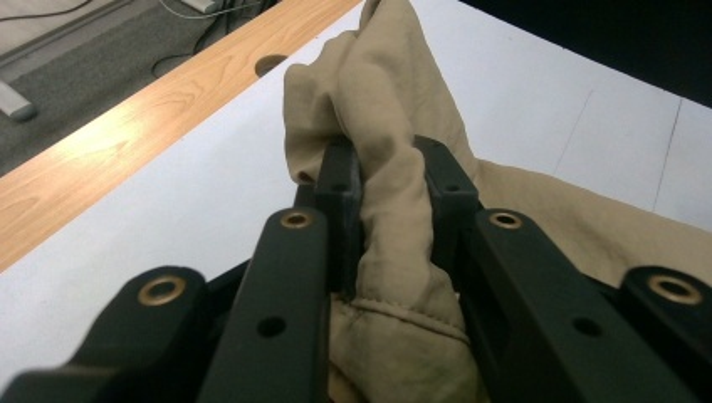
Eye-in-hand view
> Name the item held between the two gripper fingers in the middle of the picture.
A tan piece of cloth.
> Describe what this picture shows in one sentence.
A black robotic gripper is pinching a piece of tan cloth above a white surface with a wooden edge, with carpet and cables visible in the background.
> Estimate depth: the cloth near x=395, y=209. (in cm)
9.0
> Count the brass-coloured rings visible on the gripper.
Four.
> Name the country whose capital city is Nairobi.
Nairobi is the capital of Kenya.
